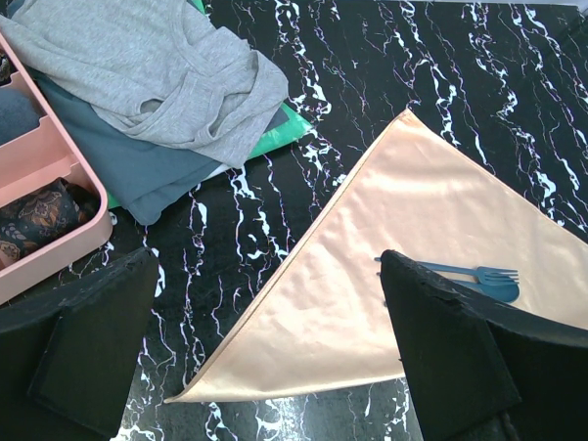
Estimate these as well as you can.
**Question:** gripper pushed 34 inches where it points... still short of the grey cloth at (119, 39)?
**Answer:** No.

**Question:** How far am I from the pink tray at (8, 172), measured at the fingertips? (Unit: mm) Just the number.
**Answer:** 365

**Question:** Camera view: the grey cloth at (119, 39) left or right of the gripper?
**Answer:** left

